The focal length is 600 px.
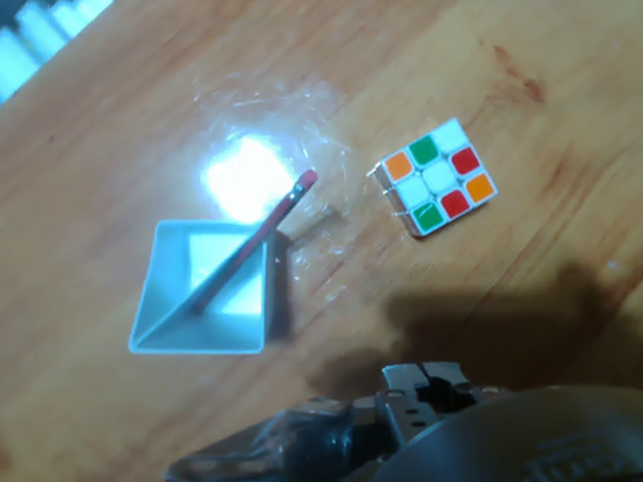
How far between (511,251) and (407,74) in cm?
14.7

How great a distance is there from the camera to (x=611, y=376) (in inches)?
17.37

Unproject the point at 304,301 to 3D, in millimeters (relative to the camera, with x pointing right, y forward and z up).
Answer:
(-12, 438, -44)

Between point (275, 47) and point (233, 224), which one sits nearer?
point (233, 224)

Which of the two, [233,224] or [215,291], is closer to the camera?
[233,224]

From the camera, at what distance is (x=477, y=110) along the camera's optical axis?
0.436 meters

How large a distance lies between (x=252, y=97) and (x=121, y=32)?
0.104 meters

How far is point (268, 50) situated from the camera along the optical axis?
1.426 feet

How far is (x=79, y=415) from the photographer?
438 mm

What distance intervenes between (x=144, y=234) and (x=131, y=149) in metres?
0.062

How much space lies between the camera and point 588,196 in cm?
43.8

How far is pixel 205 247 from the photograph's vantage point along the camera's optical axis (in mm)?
433

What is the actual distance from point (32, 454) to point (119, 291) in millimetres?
134

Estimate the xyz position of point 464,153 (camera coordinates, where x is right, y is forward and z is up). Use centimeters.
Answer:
(8.9, 38.1, 5.5)

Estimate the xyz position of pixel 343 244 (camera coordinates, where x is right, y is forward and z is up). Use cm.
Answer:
(1.6, 43.8, -0.2)

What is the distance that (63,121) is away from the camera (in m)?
0.435

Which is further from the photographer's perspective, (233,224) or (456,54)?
(456,54)

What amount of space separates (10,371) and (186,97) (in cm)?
23.6

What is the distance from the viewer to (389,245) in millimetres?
438

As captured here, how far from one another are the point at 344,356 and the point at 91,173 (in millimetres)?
225

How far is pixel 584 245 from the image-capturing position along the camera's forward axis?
0.439 metres
